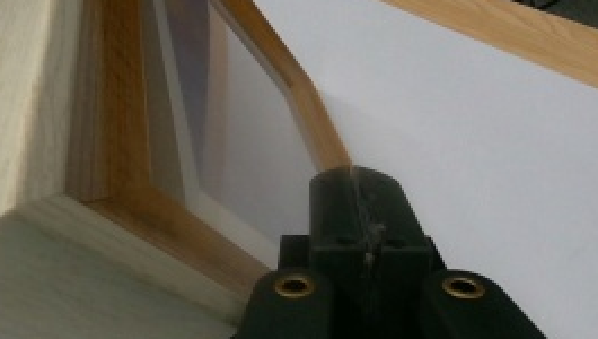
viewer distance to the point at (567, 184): 27.4 cm.
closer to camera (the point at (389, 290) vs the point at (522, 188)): The point at (389, 290).
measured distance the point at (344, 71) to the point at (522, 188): 16.0 cm.
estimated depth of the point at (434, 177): 29.0 cm.
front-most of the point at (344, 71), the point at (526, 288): The point at (526, 288).
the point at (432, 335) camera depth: 6.7 cm.
